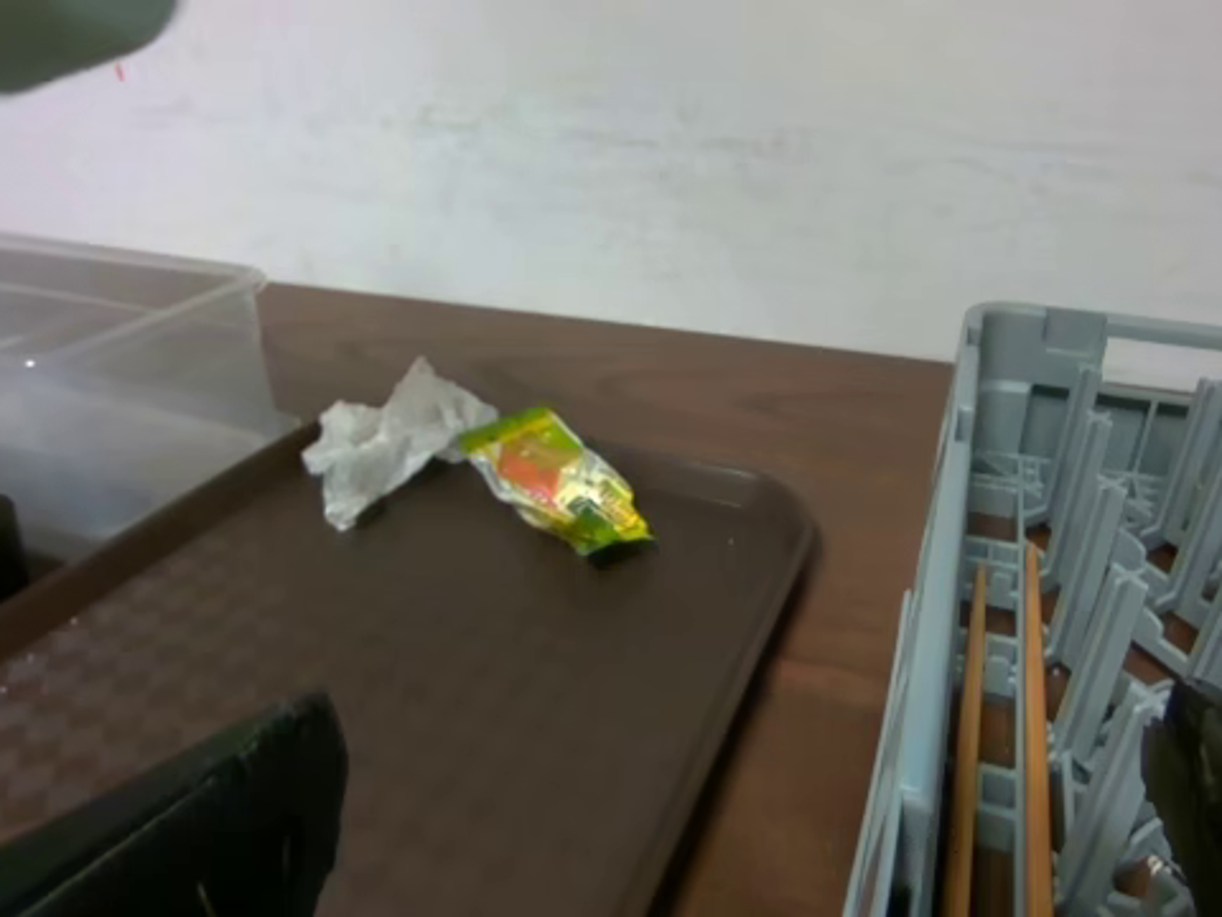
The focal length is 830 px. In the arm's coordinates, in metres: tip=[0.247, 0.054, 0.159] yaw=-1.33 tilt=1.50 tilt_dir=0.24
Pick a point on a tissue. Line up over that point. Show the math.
Tissue: pixel (385, 436)
Going straight down, the gripper lands: below the picture
Error right in the picture ≈ -0.185 m
Error up in the picture ≈ 0.319 m
Picture right, in the arm's axes = (cos(yaw), sin(yaw)) = (cos(-1.33), sin(-1.33)) = (0.238, -0.971)
Picture up, in the arm's axes = (-sin(yaw), cos(yaw)) = (0.971, 0.238)
Move = error right × picture right + error up × picture up = -0.185 × (0.238, -0.971) + 0.319 × (0.971, 0.238) = (0.266, 0.256) m
Target = tip + move = (0.247, 0.054) + (0.266, 0.256) = (0.513, 0.310) m
Length of the move = √(0.266² + 0.256²) = 0.369 m
Lined up to begin with (within 0.02 m)? 0.369 ≥ 0.02, so no
